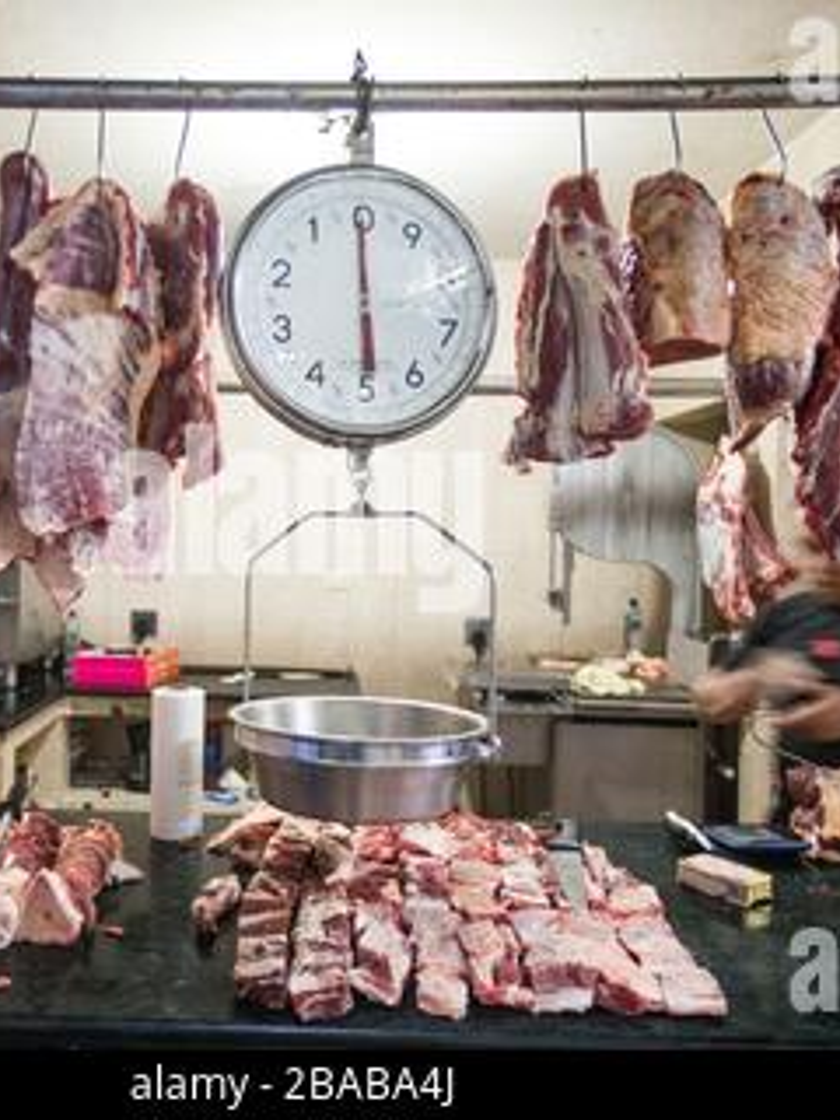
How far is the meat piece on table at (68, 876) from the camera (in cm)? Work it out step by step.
Edge pixels: (96, 818), (44, 946)
Physical size ≈ 24.3 cm
Apparent size = √((96 − 44)² + (946 − 818)²) = 138 px
Focal length ≈ 910 px
Depth = focal length × physical size / apparent size = 910 × 24.3 / 138 = 160.2 cm
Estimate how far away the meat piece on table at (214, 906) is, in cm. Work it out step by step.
Edge pixels: (243, 877), (194, 929)
Physical size ≈ 13.0 cm
Apparent size = √((243 − 194)² + (929 − 877)²) = 71 px
Depth = focal length × physical size / apparent size = 910 × 13.0 / 71 = 166.6 cm
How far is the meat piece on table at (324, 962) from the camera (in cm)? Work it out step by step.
Edge pixels: (320, 888), (319, 1020)
Physical size ≈ 21.2 cm
Apparent size = √((320 − 319)² + (1020 − 888)²) = 132 px
Depth = focal length × physical size / apparent size = 910 × 21.2 / 132 = 146.2 cm
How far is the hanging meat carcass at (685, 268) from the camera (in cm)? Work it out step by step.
Edge pixels: (672, 170), (687, 361)
Physical size ≈ 38.1 cm
Apparent size = √((687 − 672)² + (361 − 170)²) = 192 px
Depth = focal length × physical size / apparent size = 910 × 38.1 / 192 = 180.6 cm
